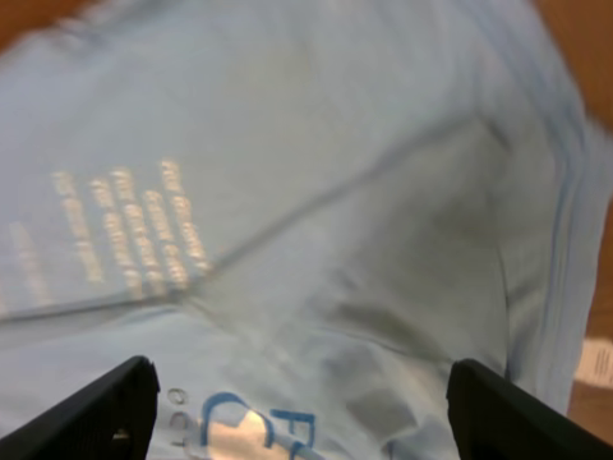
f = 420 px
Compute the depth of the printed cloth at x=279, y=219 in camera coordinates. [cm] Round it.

Around 26 cm.

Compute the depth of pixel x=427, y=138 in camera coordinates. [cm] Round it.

Around 23 cm.

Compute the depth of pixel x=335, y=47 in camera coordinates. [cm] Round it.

Around 23 cm.

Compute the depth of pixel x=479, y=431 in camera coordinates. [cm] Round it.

Around 8 cm.

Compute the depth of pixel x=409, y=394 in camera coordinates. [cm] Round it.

Around 27 cm.

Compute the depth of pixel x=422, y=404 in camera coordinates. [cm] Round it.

Around 27 cm.

